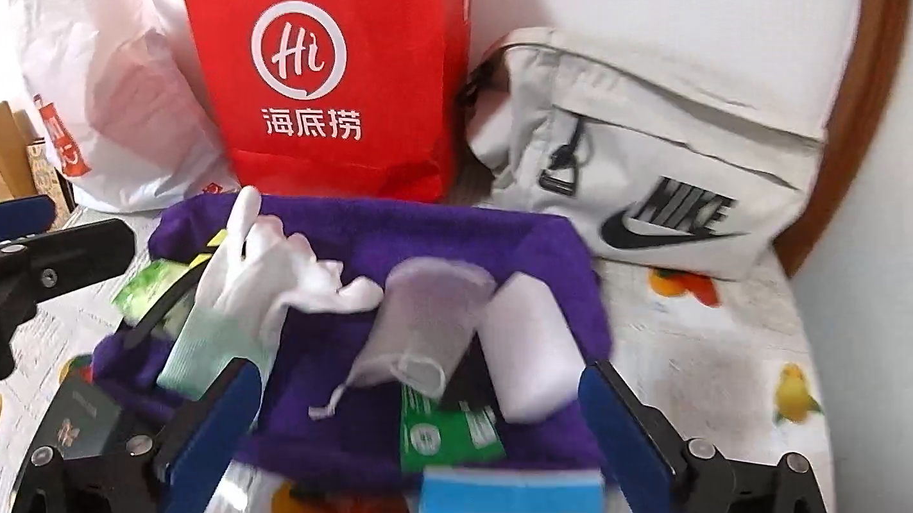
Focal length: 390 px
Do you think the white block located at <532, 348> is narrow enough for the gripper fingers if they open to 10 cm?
yes

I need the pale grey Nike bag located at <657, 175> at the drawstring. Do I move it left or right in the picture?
left

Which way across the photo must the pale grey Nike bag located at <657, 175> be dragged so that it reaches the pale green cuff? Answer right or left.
left

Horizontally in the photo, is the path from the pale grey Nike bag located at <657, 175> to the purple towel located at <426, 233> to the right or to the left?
left

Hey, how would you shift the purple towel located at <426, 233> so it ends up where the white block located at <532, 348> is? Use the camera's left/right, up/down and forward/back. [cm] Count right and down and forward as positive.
[+5.7, +6.9, -11.9]

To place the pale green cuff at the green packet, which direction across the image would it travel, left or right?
right

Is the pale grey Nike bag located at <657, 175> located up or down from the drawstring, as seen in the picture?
up

